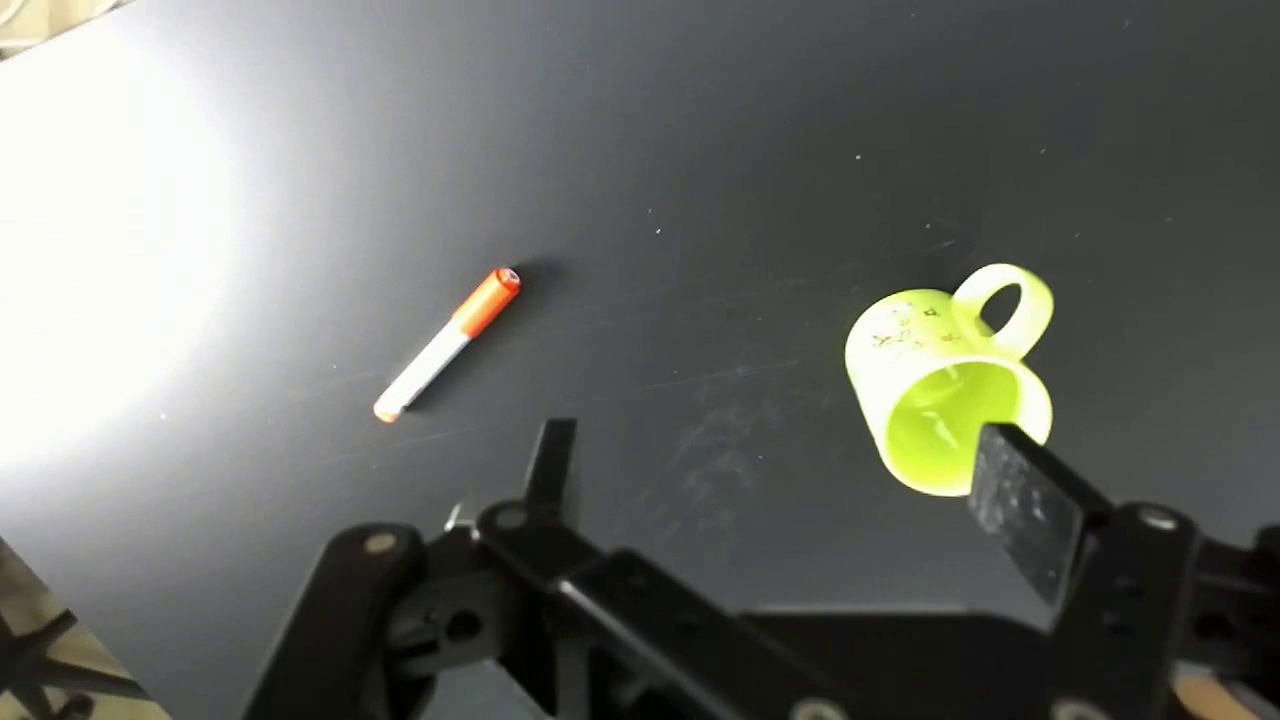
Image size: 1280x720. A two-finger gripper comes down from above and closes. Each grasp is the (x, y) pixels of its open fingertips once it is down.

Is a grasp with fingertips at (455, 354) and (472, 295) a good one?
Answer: No

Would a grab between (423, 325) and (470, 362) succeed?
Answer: Yes

